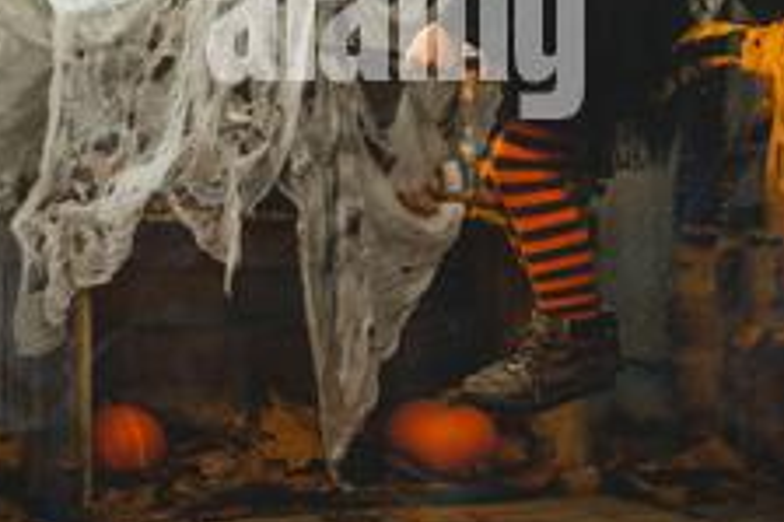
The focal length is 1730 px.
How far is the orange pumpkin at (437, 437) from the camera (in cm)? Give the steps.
Endpoints: (388, 425), (498, 448)
Real size: about 16.3 cm
Size in the image = sqrt((498 - 388)^2 + (448 - 425)^2) = 112 px
Depth = focal length * real size / size in the image = 1730 * 16.3 / 112 = 251.8 cm
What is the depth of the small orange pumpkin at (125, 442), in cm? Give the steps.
Endpoints: (93, 438), (166, 438)
Real size: about 10.3 cm
Size in the image = 166 - 93 = 73 px
Depth = focal length * real size / size in the image = 1730 * 10.3 / 73 = 244.1 cm
